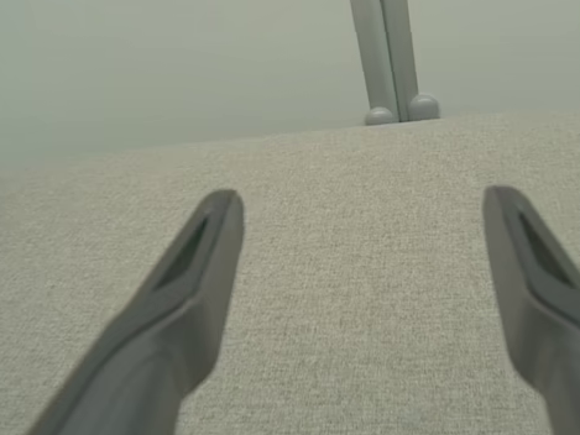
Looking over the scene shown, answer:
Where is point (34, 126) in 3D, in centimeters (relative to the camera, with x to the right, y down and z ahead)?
(-35.4, -12.9, 88.2)

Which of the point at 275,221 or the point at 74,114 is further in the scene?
the point at 74,114

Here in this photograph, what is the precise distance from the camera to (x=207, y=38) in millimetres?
758

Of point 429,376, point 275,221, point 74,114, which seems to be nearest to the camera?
point 429,376

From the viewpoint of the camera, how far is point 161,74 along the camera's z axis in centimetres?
79.8

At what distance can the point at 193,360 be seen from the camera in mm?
87

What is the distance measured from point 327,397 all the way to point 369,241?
100 mm

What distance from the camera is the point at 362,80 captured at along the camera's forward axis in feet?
2.473

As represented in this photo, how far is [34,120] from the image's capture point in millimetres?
875

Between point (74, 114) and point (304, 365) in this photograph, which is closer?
point (304, 365)

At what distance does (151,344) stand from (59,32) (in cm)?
80.1

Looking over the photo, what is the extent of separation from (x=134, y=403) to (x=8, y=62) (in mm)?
866

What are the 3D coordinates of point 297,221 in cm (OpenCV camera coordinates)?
(0.7, 0.2, 36.5)

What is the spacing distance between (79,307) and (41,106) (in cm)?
59.8

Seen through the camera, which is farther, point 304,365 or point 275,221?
point 275,221

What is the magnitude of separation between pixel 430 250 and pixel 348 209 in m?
0.065

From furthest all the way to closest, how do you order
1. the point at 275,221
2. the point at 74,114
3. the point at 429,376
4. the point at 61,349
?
the point at 74,114, the point at 275,221, the point at 61,349, the point at 429,376

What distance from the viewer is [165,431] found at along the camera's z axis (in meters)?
0.078

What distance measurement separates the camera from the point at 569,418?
0.072 m

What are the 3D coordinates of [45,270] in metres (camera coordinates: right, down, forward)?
(-0.144, 0.031, 0.385)

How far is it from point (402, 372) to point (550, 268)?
180mm

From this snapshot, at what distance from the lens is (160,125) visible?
84.1cm

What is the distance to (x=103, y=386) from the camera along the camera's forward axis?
0.245ft
